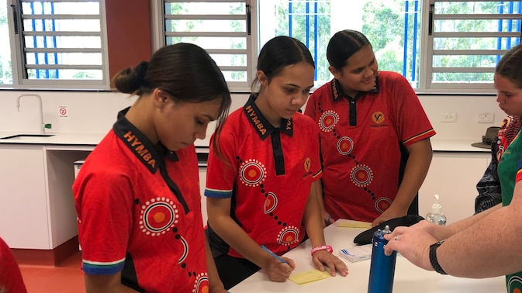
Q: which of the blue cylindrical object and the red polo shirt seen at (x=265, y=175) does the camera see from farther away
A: the red polo shirt
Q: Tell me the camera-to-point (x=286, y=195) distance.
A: 6.1 feet
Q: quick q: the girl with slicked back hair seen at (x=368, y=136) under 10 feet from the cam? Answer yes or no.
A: yes
